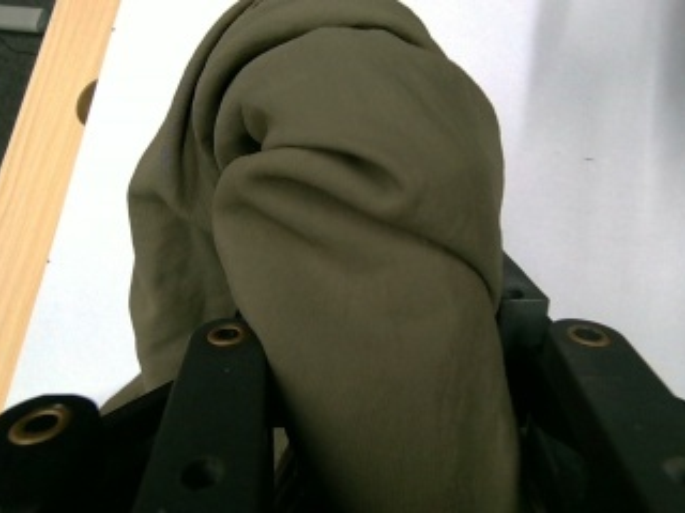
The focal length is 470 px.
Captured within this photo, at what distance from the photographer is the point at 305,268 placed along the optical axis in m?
0.078

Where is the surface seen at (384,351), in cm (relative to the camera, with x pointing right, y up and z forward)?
(0.7, -1.5, 7.3)

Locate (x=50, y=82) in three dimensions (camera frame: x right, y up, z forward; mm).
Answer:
(-267, 160, 425)

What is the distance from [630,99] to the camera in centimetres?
29.5

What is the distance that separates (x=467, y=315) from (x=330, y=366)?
0.92 inches

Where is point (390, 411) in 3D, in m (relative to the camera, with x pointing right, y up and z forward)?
(0.007, -0.024, 0.071)

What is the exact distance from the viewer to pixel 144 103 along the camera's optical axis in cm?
36.6

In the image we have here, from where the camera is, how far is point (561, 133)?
0.980ft

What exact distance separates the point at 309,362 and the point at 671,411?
5.0cm

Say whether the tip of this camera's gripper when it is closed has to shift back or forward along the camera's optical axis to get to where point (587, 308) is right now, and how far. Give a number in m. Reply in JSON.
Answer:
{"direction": "forward", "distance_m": 0.159}

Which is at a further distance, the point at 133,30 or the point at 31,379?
the point at 133,30

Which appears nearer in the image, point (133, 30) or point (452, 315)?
point (452, 315)

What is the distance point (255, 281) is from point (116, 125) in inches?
13.69

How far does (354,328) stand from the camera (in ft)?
0.244

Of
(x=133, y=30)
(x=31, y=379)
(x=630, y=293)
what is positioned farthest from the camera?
(x=133, y=30)

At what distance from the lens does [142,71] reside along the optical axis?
14.72 inches

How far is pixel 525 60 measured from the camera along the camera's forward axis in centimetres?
31.4

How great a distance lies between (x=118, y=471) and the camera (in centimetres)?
6.8

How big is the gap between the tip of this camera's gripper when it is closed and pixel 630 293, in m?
0.224

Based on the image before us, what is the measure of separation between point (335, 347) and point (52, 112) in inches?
17.82

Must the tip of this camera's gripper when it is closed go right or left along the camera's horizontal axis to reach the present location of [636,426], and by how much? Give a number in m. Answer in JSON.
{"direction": "right", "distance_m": 0.026}

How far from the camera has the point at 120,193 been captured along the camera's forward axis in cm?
35.2

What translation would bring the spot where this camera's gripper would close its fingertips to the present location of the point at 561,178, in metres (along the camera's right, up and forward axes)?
(0.128, 0.057, 0.179)

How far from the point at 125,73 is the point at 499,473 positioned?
0.408m

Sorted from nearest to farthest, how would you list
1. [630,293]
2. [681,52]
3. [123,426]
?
[123,426]
[630,293]
[681,52]

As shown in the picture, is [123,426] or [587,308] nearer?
[123,426]

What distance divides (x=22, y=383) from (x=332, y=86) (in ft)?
1.199
